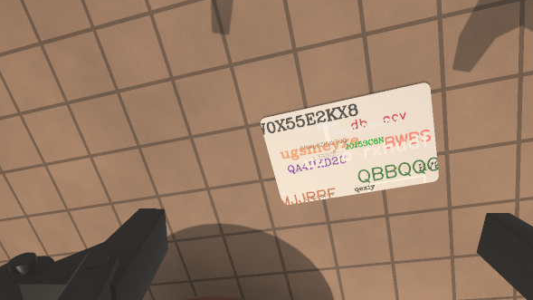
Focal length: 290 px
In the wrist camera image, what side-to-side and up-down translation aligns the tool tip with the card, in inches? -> Right by 1.1 inches and up by 0.3 inches.
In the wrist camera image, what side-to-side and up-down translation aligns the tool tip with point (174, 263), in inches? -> Left by 3.2 inches and down by 3.2 inches.
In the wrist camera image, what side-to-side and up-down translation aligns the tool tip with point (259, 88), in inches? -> Left by 0.9 inches and up by 1.4 inches.
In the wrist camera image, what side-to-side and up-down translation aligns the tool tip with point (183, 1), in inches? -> Left by 2.3 inches and up by 3.1 inches.
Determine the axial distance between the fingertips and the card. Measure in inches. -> 2.6 inches.
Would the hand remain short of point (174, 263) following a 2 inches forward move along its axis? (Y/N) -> Y.
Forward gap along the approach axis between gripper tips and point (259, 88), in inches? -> 2.9 inches.
